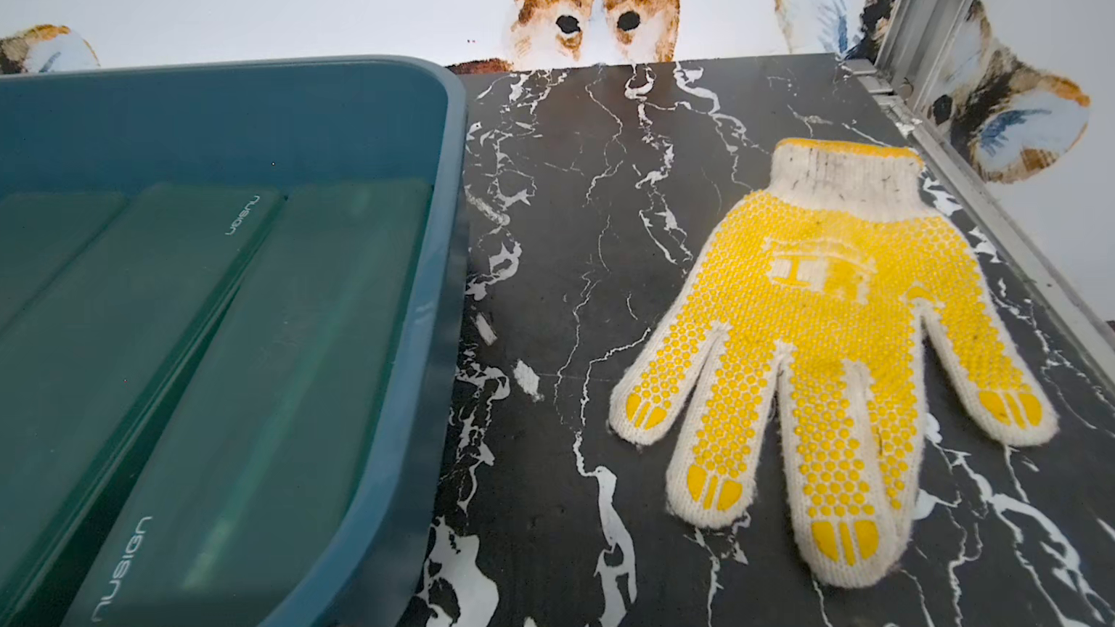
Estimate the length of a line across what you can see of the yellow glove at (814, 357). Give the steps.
Real size: about 13.4 cm
Edge pixels: (712, 234), (918, 482)
Apparent size = sqrt((918 - 712)^2 + (482 - 234)^2) = 322 px
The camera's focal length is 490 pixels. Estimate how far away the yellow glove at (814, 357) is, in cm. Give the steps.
Depth = focal length * real size / apparent size = 490 * 13.4 / 322 = 20.4 cm
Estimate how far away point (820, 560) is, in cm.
15.4
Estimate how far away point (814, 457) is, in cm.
17.0
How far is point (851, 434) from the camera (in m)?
0.171
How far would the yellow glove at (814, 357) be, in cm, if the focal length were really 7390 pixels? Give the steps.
Depth = focal length * real size / apparent size = 7390 * 13.4 / 322 = 307.5 cm
